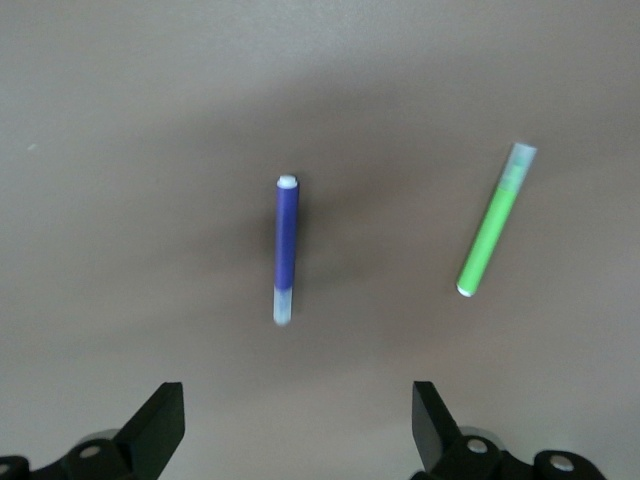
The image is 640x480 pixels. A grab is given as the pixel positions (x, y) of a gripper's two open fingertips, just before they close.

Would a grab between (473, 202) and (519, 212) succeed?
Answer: Yes

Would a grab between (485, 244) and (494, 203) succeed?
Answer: No

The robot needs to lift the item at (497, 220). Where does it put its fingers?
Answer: [[469, 220], [510, 228]]

